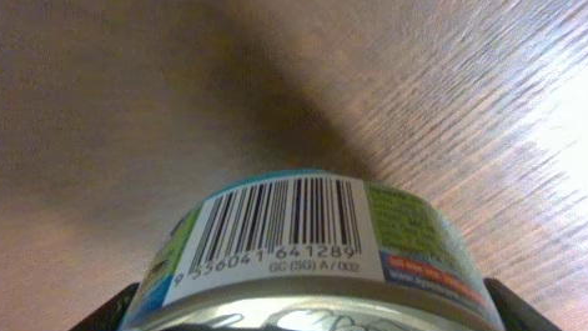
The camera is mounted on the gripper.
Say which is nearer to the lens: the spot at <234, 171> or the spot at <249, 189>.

spot at <249, 189>

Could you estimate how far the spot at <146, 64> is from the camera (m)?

0.101

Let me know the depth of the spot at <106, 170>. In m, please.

0.118

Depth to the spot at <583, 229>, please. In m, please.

0.113

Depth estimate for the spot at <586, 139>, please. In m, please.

0.099

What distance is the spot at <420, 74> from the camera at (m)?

0.095

